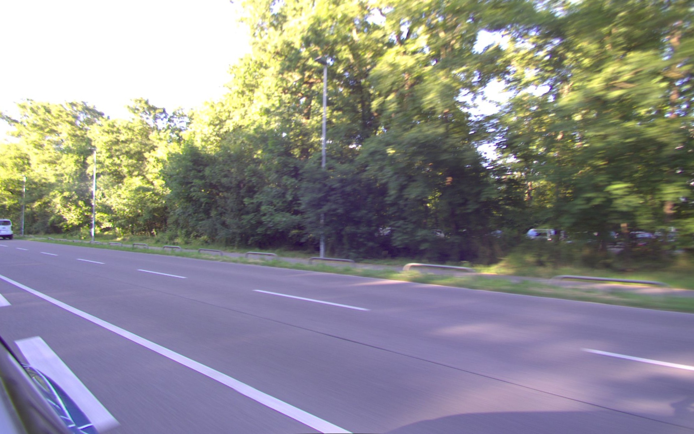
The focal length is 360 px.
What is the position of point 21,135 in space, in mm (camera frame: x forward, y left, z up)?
(57235, 50774, 12337)

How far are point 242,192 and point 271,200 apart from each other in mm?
4488

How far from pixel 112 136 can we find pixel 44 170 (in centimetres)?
2448

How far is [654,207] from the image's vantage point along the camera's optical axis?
388 inches

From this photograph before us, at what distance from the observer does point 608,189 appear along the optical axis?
969 cm

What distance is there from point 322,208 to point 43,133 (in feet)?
179

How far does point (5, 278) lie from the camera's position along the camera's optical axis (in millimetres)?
10215

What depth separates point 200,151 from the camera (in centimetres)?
2356

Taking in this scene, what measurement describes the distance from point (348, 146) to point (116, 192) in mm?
27246

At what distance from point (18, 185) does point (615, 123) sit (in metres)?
78.5

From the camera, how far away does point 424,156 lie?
13295mm

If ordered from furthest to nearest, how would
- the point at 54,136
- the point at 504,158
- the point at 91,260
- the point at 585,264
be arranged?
the point at 54,136 > the point at 91,260 > the point at 504,158 > the point at 585,264

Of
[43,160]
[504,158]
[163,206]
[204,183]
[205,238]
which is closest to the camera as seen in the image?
[504,158]

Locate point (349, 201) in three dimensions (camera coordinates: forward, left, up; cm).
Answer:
(1436, -31, 57)

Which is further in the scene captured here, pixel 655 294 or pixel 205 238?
pixel 205 238

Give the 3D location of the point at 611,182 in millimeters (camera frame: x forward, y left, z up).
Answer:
(9993, -7485, 900)

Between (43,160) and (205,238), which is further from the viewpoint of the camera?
(43,160)

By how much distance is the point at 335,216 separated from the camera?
574 inches

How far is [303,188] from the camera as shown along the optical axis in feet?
58.4

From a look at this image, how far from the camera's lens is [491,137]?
482 inches

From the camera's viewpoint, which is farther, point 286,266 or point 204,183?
point 204,183

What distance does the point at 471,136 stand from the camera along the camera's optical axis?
15.4 metres

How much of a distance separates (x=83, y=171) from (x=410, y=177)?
40.9 m
